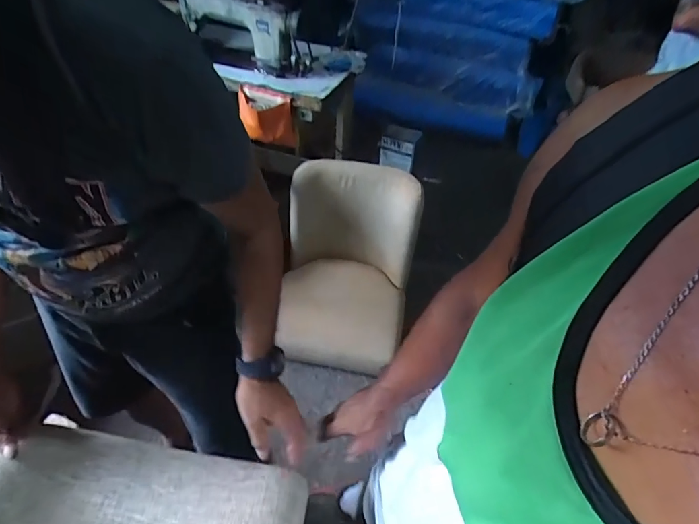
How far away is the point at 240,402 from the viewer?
63.4cm

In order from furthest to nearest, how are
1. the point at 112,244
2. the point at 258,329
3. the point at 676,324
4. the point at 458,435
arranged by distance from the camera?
the point at 258,329 → the point at 112,244 → the point at 458,435 → the point at 676,324

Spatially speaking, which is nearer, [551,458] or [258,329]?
[551,458]

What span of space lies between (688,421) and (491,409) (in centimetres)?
12.8

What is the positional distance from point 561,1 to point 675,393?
2590 mm

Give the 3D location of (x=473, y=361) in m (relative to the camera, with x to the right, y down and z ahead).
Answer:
(0.098, 0.078, 0.332)

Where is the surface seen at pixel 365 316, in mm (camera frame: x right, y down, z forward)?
(63, 216, 1678)

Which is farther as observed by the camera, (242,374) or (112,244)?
(242,374)

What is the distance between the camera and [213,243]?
640 millimetres

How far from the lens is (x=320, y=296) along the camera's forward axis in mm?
1644

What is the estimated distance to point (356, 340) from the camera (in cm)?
163.0

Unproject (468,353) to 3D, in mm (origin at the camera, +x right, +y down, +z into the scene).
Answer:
(97, 75, 344)

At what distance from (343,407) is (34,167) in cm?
49.9

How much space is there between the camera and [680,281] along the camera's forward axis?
18.9 centimetres

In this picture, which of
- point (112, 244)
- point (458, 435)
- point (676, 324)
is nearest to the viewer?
point (676, 324)

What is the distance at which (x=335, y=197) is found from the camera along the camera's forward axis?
5.256ft

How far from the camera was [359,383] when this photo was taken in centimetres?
156.4

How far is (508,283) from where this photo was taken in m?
0.290

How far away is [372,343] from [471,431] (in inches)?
52.58

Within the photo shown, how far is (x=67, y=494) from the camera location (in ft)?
2.022

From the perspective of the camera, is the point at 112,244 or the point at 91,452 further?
the point at 91,452

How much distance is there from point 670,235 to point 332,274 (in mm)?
1517

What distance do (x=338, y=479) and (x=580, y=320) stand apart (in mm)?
1295
